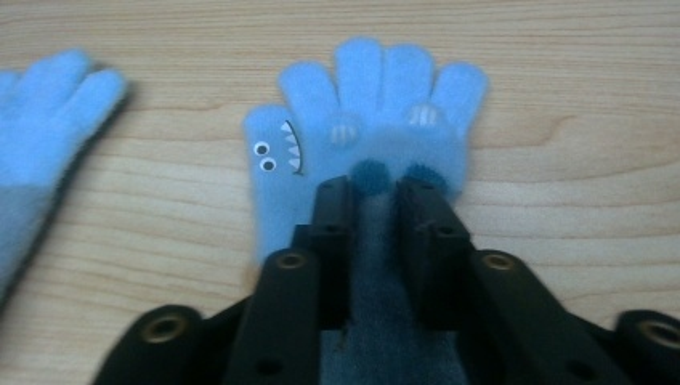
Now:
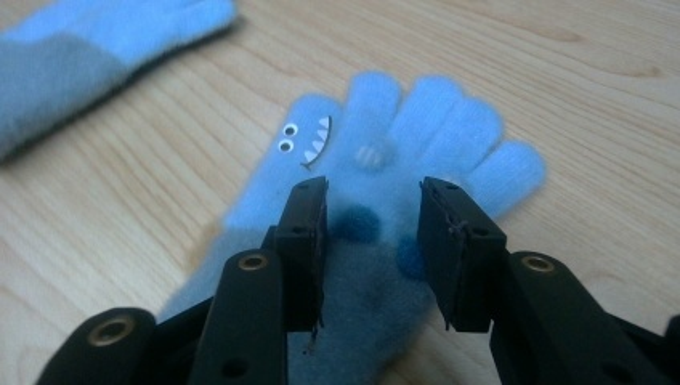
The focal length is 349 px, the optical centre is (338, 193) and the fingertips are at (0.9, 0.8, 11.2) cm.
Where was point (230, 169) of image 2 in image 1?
[223, 220]
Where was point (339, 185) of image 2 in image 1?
[334, 171]
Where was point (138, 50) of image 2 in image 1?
[50, 165]
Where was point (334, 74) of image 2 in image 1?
[255, 86]
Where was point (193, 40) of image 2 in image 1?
[98, 127]
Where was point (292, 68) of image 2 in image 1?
[213, 101]
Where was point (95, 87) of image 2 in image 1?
[29, 226]
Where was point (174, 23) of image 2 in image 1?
[68, 120]
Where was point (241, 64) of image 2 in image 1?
[160, 124]
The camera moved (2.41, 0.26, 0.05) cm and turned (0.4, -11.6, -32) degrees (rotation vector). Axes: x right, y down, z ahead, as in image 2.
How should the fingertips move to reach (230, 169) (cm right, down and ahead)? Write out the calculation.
Same point in image 1: (223, 220)
Lens distortion: small
With the camera's turn undone = (223, 220) rotated by (-0.4, 11.6, 32) degrees = (296, 178)
Shift in x = 296 - 230 = 66 px
Pixels from centre = 296 - 338 = -42 px
Depth = (focal length * move right - pixels from centre * move ahead) / shift = (349 * 2.41 - (-42) * 0.05) / 66 = (841.09 - (-2.1)) / 66 = 843.19 / 66 = 12.8 cm
Right of the camera = (x - centre x) * depth / focal length = (230 - 338) * 12.8 / 349 = -4.0 cm
Down from the camera = (y - centre y) * depth / focal length = (169 - 193) * 12.8 / 349 = -0.9 cm
From the fingertips = (right, down, depth) - fingertips = (-4.0, -0.9, 12.8) - (0.9, 0.8, 11.2) = (-4.9, -1.7, 1.6) cm
If I closed now, would that point be between the fingertips? no
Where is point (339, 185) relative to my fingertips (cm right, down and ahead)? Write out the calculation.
Same point in image 1: (334, 171)
Lens distortion: small
With the camera's turn undone = (334, 171) rotated by (-0.4, 11.6, 32) degrees = (414, 194)
Shift in x = 414 - 339 = 75 px
Pixels from centre = 414 - 338 = 76 px
Depth = (focal length * move right - pixels from centre * move ahead) / shift = (349 * 2.41 - 76 * 0.05) / 75 = (841.09 - 3.8) / 75 = 837.29 / 75 = 11.2 cm
Right of the camera = (x - centre x) * depth / focal length = (339 - 338) * 11.2 / 349 = 0.0 cm
Down from the camera = (y - centre y) * depth / focal length = (185 - 193) * 11.2 / 349 = -0.3 cm
From the fingertips = (right, down, depth) - fingertips = (0.0, -0.3, 11.2) - (0.9, 0.8, 11.2) = (-0.9, -1.1, 0.0) cm
If I closed now, would that point be between the fingertips? maybe
